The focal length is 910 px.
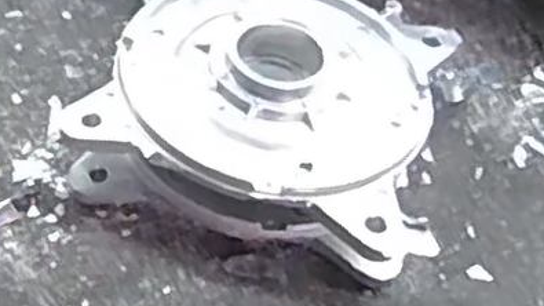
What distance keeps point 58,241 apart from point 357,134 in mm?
135

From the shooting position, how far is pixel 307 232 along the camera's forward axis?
1.290ft

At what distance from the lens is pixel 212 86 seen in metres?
0.393

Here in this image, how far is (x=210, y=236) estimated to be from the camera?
15.61 inches

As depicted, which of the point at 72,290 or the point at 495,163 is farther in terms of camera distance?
the point at 495,163

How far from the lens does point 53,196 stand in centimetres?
39.3

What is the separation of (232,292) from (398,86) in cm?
11.9

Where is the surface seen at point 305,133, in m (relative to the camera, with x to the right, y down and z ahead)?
(0.013, -0.008, 0.386)

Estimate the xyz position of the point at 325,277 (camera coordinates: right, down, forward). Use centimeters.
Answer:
(2.2, 5.3, 39.7)

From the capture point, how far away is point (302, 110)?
39.0 cm

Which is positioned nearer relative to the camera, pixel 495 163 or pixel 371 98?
pixel 371 98

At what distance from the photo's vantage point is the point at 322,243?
15.66 inches

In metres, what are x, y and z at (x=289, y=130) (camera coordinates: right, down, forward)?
(0.007, -0.009, 0.386)

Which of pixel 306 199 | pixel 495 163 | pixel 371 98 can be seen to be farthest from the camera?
pixel 495 163

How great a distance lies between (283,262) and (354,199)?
48 millimetres

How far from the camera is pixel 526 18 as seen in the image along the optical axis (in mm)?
517

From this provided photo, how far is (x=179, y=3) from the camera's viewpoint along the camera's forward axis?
0.429m

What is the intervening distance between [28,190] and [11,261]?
0.035 meters

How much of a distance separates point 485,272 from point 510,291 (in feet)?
0.042

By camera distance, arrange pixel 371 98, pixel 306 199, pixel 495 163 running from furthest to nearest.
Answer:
1. pixel 495 163
2. pixel 371 98
3. pixel 306 199

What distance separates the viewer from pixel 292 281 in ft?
1.288

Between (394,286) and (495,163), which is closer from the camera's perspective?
(394,286)

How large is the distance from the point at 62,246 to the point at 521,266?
20.1 centimetres
